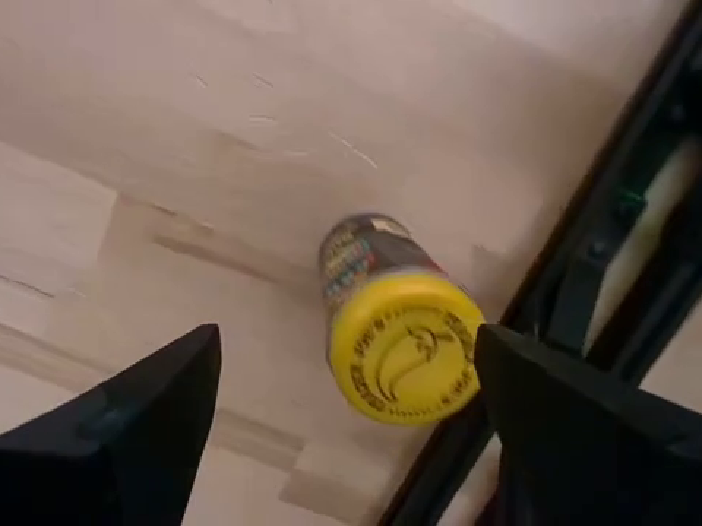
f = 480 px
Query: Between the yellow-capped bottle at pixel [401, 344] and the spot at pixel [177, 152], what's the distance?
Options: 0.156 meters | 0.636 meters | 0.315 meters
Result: 0.156 meters
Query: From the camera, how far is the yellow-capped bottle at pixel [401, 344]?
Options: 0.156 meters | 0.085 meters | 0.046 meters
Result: 0.156 meters
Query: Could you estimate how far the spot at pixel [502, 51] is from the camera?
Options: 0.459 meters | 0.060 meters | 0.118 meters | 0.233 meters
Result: 0.233 meters
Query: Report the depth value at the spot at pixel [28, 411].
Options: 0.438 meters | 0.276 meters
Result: 0.276 meters
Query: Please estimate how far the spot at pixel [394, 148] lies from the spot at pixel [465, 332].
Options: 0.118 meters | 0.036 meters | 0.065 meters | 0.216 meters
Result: 0.118 meters
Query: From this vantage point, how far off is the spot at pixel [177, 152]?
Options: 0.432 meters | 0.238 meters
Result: 0.238 meters
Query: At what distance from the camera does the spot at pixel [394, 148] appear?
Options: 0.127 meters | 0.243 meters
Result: 0.243 meters
